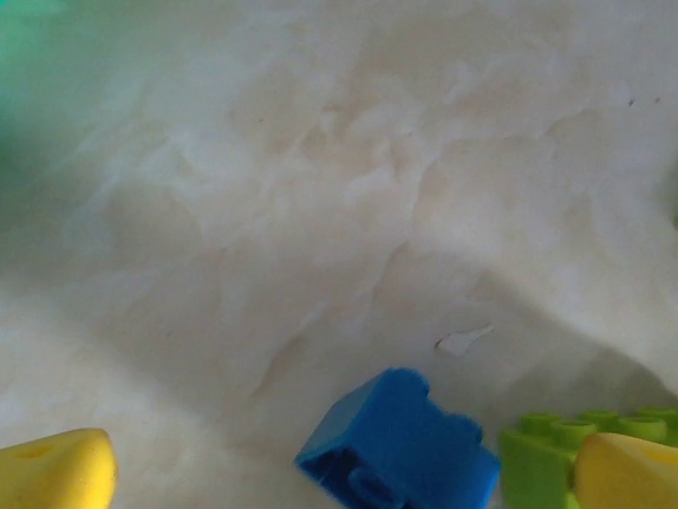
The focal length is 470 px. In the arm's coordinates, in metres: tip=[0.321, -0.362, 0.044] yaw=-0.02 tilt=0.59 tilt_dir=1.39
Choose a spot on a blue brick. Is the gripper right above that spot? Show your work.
Blue brick: pixel (397, 461)
Spot straight below the gripper: (345, 456)
Offset right in the image: about 0.009 m
Offset up in the image: about 0.000 m
Image right, in the arm's axes = (cos(yaw), sin(yaw)) = (cos(-0.02), sin(-0.02)) = (1.000, -0.020)
Image up, in the arm's axes = (-sin(yaw), cos(yaw)) = (0.020, 1.000)
Move = offset right * image right + offset up * image up = 0.009 * (1.000, -0.020) + 0.000 * (0.020, 1.000) = (0.009, 0.000) m
Target = tip + move = (0.321, -0.362) + (0.009, 0.000) = (0.330, -0.362) m
Length of the move = sqrt(0.009^2 + 0.000^2) = 0.009 m
Lined up (within 0.02 m)? 0.009 < 0.02, so yes
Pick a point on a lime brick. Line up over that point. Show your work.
Lime brick: pixel (552, 456)
Spot straight below the gripper: (345, 456)
Offset right in the image: about 0.046 m
Offset up in the image: about -0.002 m
Image right, in the arm's axes = (cos(yaw), sin(yaw)) = (cos(-0.02), sin(-0.02)) = (1.000, -0.020)
Image up, in the arm's axes = (-sin(yaw), cos(yaw)) = (0.020, 1.000)
Move = offset right * image right + offset up * image up = 0.046 * (1.000, -0.020) + (-0.002) * (0.020, 1.000) = (0.046, -0.003) m
Target = tip + move = (0.321, -0.362) + (0.046, -0.003) = (0.367, -0.365) m
Length of the move = sqrt(0.046^2 + (-0.003)^2) = 0.046 m
Lined up to begin with (within 0.02 m)? 0.046 >= 0.02, so no
